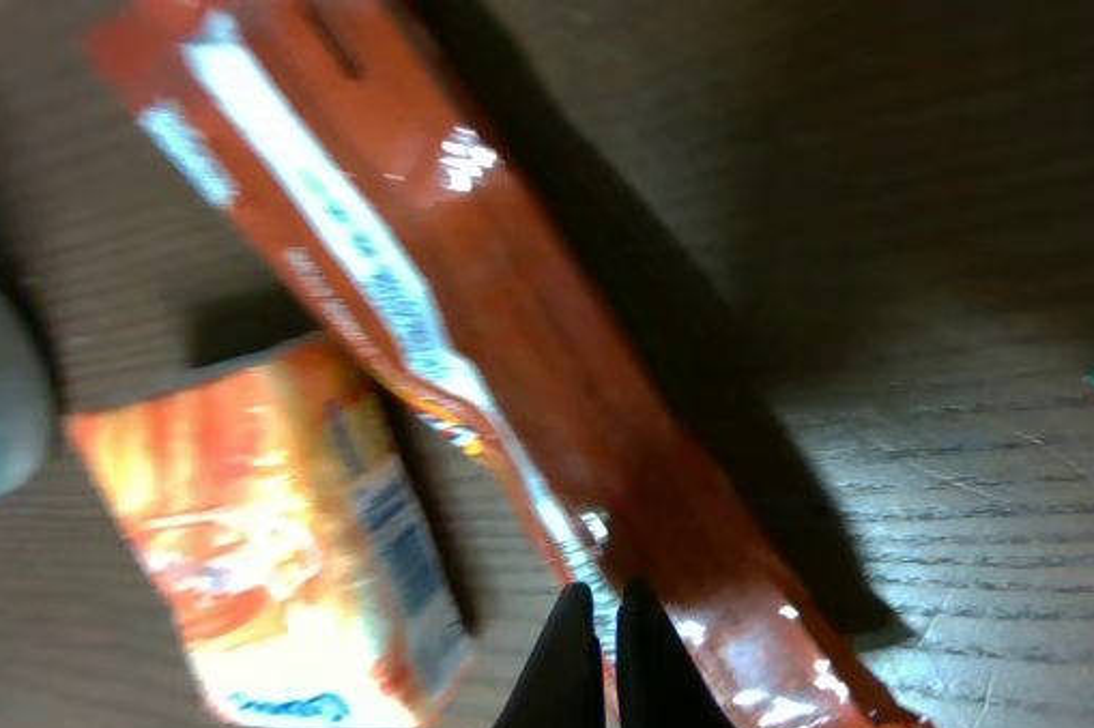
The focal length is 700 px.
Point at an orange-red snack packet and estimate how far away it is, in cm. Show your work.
Pixel: (246, 464)
Opposite edges: (168, 601), (415, 502)
Span in the image = √((415 − 168)² + (601 − 502)²) = 266 px
Physical span ≈ 4.7 cm
Distance from the camera = focal length × physical span ÷ span in the image = 700 × 4.7 ÷ 266 = 12.4 cm
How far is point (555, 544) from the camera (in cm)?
10.7
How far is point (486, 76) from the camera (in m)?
0.110
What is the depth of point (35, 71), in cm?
13.9
